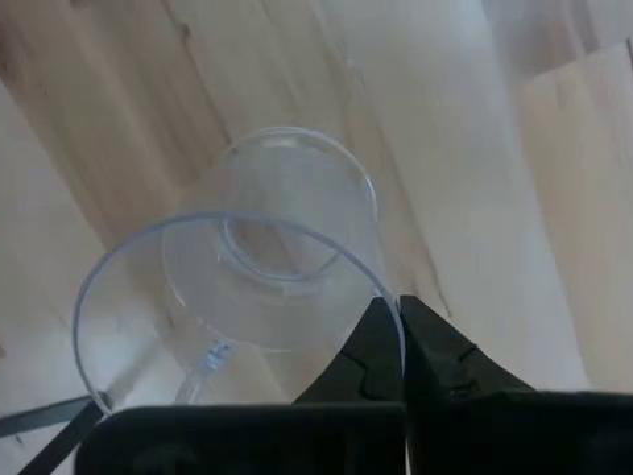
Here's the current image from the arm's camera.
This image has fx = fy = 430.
The scene depth at the spot at pixel (340, 366) is 6.9 centimeters.
Straight-line distance, the spot at pixel (570, 81) to the spot at pixel (499, 310): 8.9 centimeters.
The nearer to the camera, of the spot at pixel (433, 157) and the spot at pixel (124, 321), is the spot at pixel (433, 157).
Taking the spot at pixel (625, 46) as the reference, the spot at pixel (499, 310) is farther away by 4.0 centimeters.
The spot at pixel (570, 81) sits 13.6 centimeters from the camera.
The photo places the spot at pixel (166, 312) at a depth of 20.1 centimeters.
Straight-line distance, the spot at pixel (124, 321) to the spot at pixel (340, 366): 16.9 centimeters.
The distance from the spot at pixel (625, 46) to the spot at pixel (166, 312) is 20.5 centimeters.
